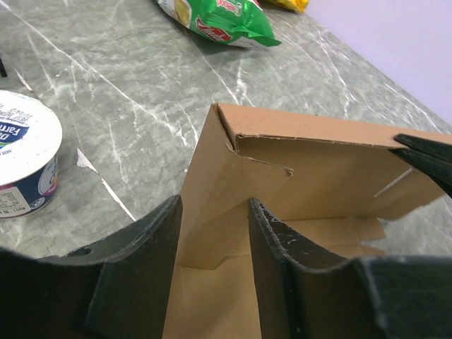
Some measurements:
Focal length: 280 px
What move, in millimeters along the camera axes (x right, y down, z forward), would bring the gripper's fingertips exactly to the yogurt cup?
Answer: -114, -45, 19
